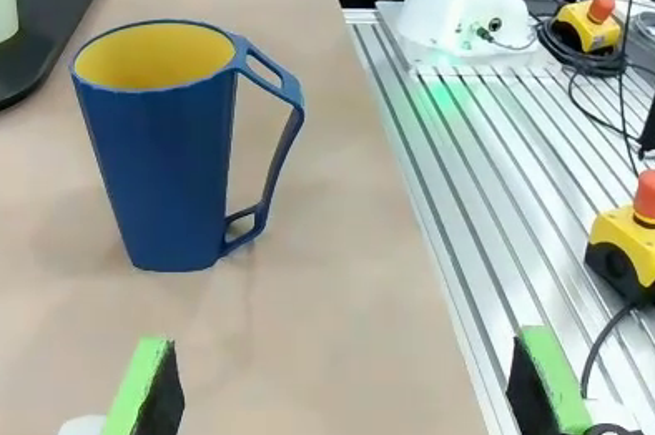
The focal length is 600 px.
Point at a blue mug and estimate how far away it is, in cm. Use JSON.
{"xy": [137, 97], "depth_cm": 23.6}
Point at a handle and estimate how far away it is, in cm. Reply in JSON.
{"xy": [288, 88], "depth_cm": 28.0}
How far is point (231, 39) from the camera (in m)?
0.278
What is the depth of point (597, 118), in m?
0.761
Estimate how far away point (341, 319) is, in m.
0.297
